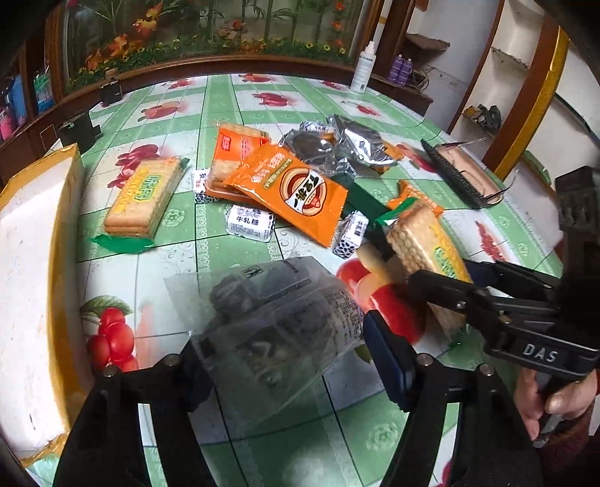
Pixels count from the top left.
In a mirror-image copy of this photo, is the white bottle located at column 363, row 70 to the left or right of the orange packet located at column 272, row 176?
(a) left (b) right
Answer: a
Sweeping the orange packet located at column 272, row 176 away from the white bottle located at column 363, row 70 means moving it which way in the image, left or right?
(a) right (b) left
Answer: b
